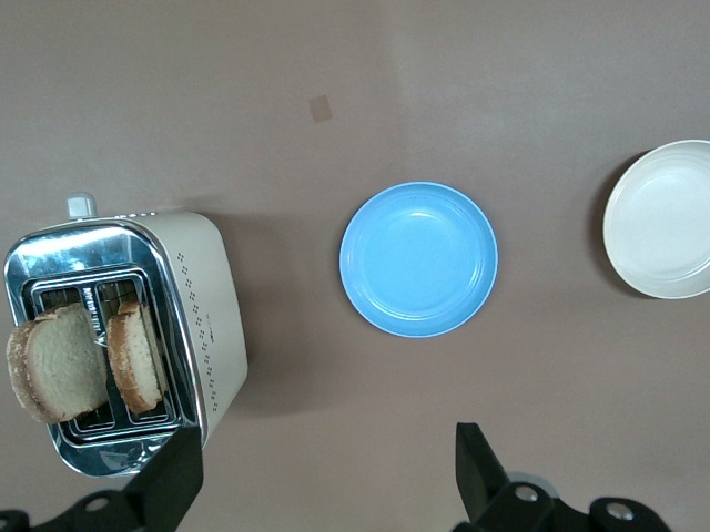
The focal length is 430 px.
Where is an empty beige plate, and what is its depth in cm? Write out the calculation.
Position in the image: (663, 222)
Edges: (656, 149), (656, 297)
Span in the image = 297 - 149 = 148 px
True span ≈ 18.8 cm
Distance from the camera = focal length × true span / span in the image = 430 × 18.8 / 148 = 54.6 cm
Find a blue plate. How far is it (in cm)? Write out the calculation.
Position in the image: (418, 259)
Edges: (338, 259), (498, 259)
Span in the image = 498 - 338 = 160 px
True span ≈ 20.1 cm
Distance from the camera = focal length × true span / span in the image = 430 × 20.1 / 160 = 54.0 cm
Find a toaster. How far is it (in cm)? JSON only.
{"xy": [205, 299], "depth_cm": 45.2}
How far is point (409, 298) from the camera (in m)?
0.564
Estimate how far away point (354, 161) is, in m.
0.542
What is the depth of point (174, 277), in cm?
39.4
